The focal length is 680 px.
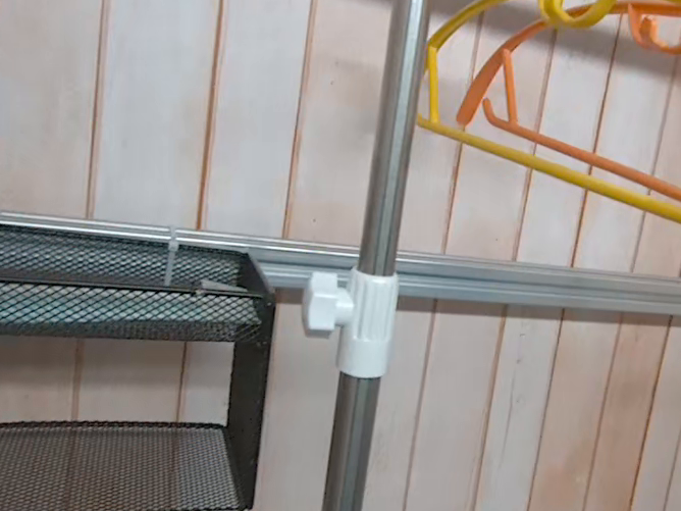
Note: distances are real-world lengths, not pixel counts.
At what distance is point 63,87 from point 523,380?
0.436 m

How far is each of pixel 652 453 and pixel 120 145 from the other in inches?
22.79

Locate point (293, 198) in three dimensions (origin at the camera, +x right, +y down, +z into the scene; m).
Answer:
(-0.033, -0.041, 0.545)

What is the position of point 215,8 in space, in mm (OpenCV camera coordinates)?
(-83, -163, 503)

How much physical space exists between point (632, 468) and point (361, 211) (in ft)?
1.305

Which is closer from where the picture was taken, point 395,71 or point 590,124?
point 395,71

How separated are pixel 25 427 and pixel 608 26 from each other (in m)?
0.534

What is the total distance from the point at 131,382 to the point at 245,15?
267 millimetres

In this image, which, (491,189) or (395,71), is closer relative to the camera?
(395,71)

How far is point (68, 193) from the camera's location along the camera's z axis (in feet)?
1.667

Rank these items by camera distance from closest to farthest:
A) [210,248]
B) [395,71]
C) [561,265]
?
1. [395,71]
2. [210,248]
3. [561,265]

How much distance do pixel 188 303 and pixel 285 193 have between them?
164mm

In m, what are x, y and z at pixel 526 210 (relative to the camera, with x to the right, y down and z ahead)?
(0.168, -0.037, 0.593)

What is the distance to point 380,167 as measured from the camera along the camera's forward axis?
33.2cm

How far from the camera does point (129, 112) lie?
0.506 m

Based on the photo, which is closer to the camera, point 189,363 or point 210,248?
point 210,248

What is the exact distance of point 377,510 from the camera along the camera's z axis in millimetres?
619

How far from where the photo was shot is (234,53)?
51.3 cm

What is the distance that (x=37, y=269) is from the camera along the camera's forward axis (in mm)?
441

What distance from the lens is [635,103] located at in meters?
0.594

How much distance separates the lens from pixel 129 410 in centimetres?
55.1

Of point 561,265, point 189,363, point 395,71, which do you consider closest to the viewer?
point 395,71

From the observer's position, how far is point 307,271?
0.519 metres
